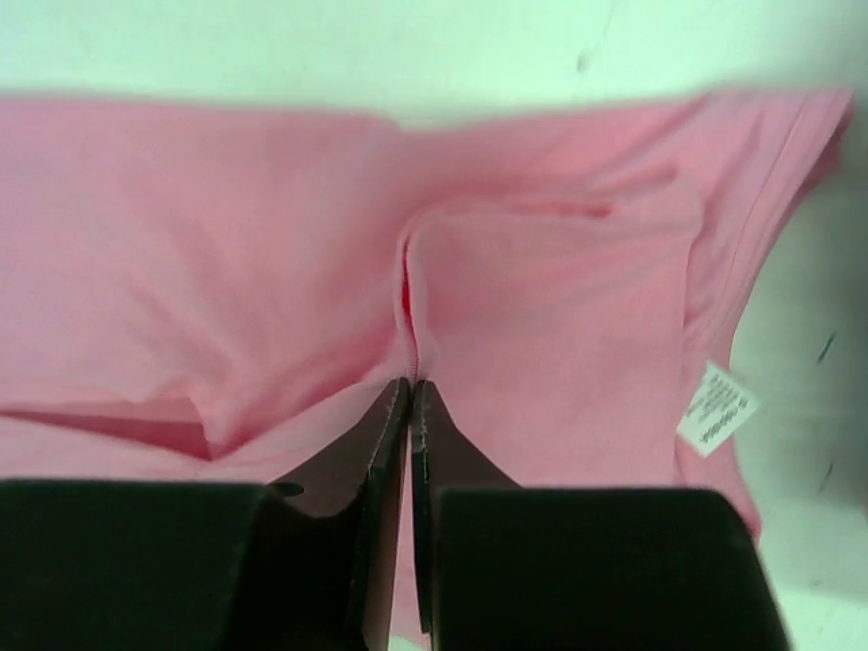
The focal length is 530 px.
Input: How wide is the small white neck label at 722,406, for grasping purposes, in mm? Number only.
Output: 32
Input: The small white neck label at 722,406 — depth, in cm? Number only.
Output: 22.0
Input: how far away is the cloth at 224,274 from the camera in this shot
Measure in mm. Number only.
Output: 213
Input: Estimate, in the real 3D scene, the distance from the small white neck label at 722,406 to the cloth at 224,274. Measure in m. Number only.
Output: 0.212
